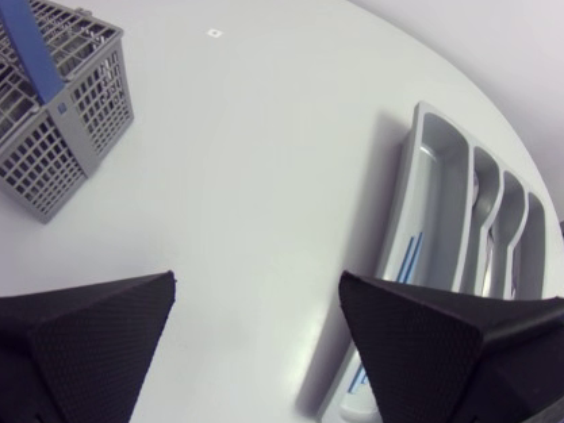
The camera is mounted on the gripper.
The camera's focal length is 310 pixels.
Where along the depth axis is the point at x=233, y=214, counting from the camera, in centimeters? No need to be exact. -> Around 28 cm.
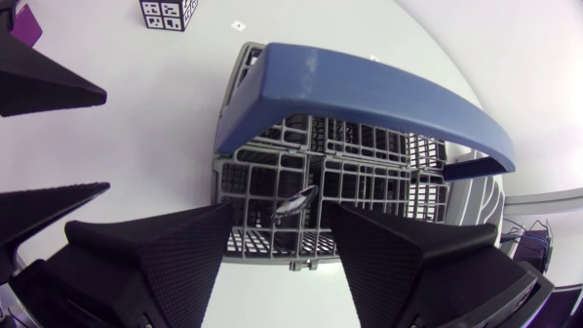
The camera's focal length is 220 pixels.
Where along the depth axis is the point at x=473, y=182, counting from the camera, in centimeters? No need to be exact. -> Around 38 cm.
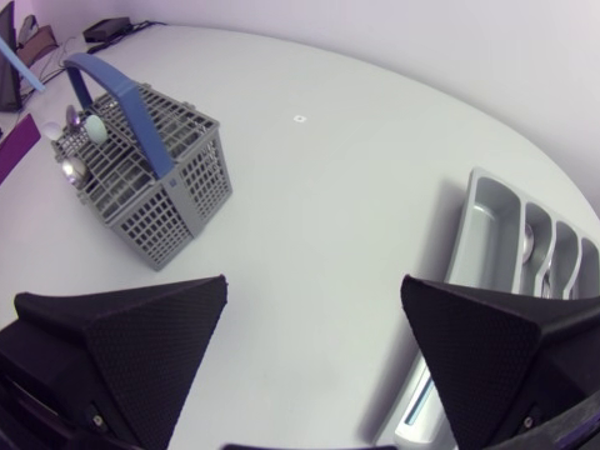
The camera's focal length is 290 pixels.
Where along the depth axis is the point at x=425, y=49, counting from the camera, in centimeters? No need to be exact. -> Around 47 cm.
